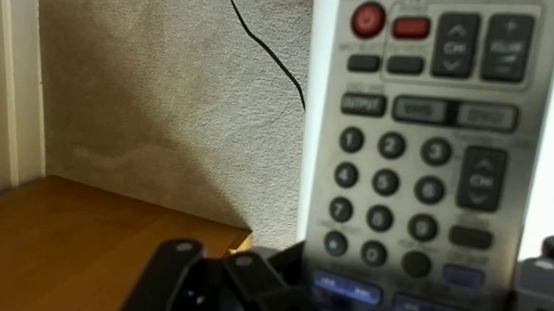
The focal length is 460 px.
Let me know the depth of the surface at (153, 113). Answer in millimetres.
1011 millimetres.
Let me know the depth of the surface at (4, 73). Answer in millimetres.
1030 millimetres.
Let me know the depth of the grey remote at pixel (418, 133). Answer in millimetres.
103 millimetres.
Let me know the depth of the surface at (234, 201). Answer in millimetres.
1001 millimetres.
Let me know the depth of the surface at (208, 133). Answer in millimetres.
982 millimetres.
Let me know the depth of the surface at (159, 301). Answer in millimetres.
101 millimetres.
